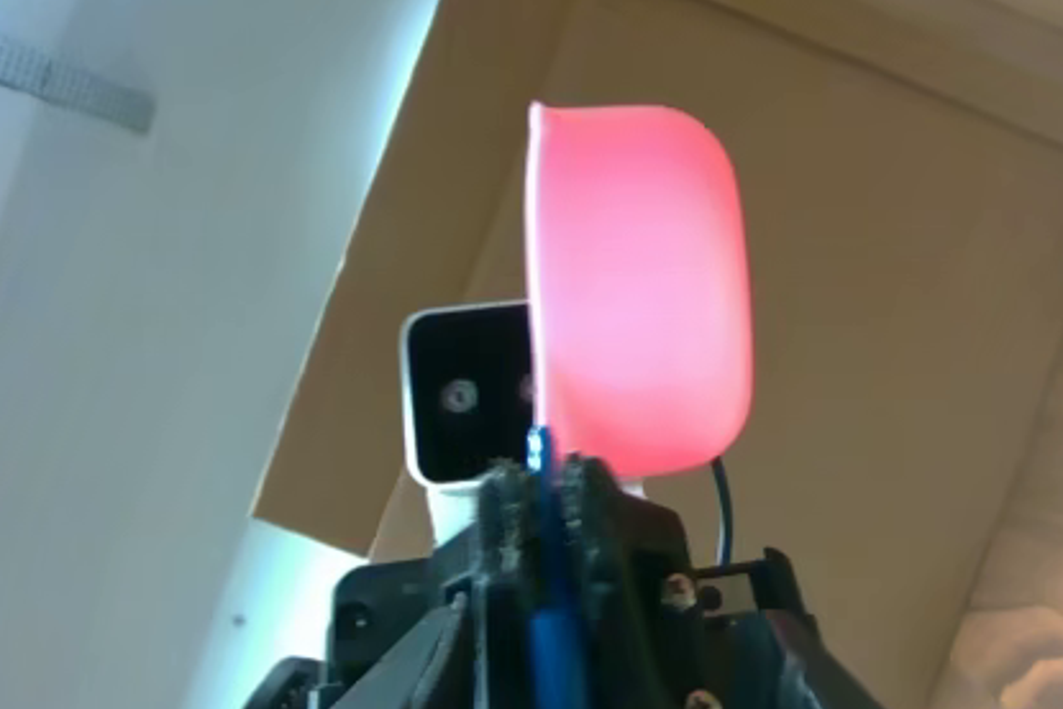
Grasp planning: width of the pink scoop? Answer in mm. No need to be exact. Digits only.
35
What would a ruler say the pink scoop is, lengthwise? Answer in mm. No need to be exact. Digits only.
63
